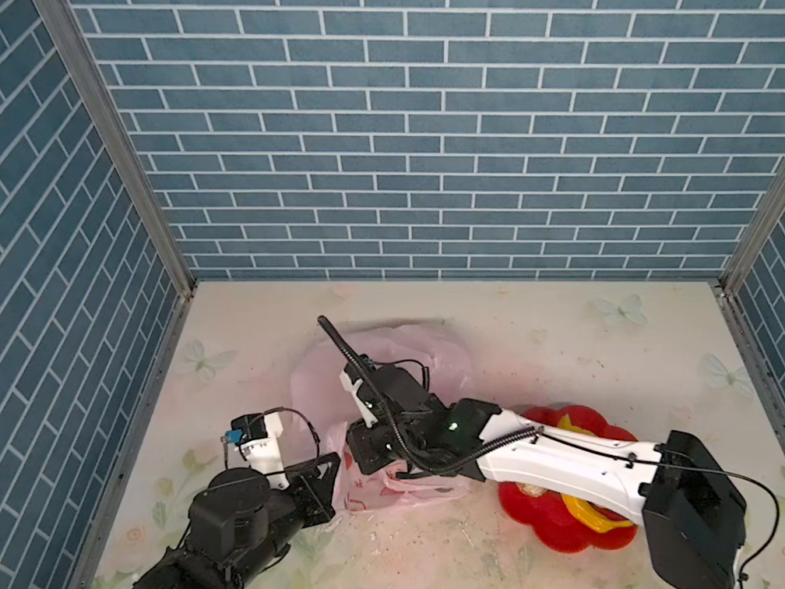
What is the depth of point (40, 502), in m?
0.820
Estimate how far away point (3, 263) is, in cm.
74.3
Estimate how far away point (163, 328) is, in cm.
120.1
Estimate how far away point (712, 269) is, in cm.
125.7
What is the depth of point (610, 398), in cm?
105.6
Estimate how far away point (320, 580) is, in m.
0.847
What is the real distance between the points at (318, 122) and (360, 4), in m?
0.207
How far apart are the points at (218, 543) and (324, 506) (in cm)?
14.0
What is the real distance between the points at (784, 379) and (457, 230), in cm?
69.9
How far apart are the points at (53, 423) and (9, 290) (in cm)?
20.5
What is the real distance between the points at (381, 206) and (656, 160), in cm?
52.0
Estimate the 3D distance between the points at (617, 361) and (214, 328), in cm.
80.5
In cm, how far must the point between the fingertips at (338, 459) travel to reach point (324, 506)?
10.8
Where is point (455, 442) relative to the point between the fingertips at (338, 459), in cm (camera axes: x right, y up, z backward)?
14.7, 4.2, 11.3
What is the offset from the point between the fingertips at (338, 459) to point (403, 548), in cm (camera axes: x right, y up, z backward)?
7.5, -16.6, -13.9
